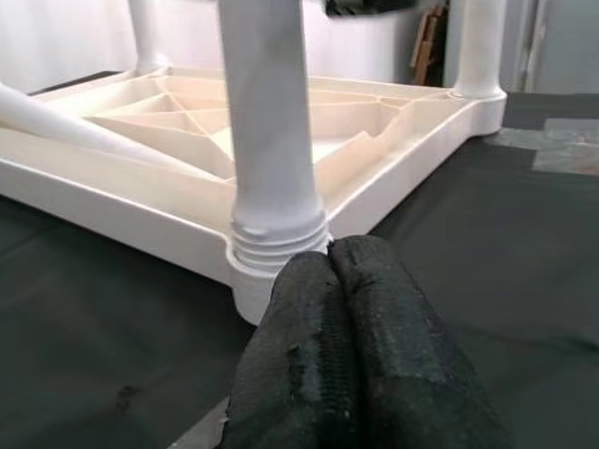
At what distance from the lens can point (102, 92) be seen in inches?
22.94

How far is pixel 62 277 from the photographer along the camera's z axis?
0.30 metres

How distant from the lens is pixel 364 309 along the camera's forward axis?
0.234ft

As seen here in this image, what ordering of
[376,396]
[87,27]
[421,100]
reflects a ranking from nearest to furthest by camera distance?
[376,396], [421,100], [87,27]

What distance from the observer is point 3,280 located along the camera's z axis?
0.30 m

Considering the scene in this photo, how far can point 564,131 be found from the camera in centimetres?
50.9

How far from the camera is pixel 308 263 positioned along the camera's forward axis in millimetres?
84

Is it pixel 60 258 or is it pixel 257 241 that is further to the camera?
pixel 60 258

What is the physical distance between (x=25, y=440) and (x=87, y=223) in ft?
0.53

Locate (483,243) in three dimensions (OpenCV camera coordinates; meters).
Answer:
(0.117, 0.012, 0.321)

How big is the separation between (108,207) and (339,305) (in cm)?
26.3

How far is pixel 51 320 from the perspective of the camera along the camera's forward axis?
0.27 metres

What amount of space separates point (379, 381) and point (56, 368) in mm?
214

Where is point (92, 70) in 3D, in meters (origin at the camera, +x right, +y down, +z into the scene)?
(-0.327, -0.245, 0.798)

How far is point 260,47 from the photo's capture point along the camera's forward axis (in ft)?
0.64

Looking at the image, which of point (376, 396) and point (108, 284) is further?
point (108, 284)

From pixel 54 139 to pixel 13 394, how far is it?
0.27 metres

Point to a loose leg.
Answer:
(35, 113)
